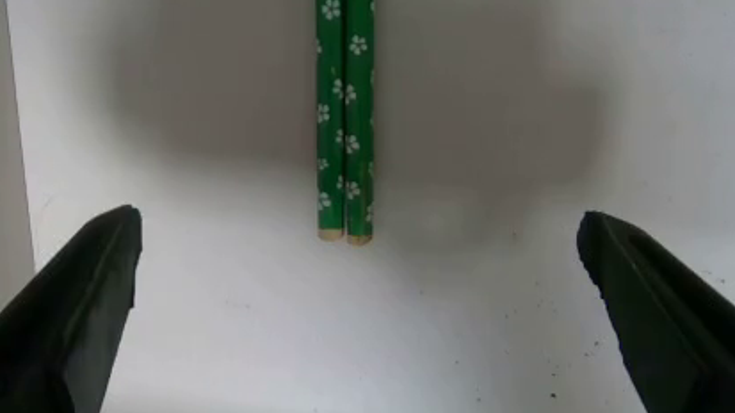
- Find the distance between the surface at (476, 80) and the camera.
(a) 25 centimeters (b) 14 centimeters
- b
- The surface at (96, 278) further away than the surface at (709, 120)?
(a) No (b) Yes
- a
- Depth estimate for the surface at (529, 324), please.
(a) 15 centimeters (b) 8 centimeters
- a
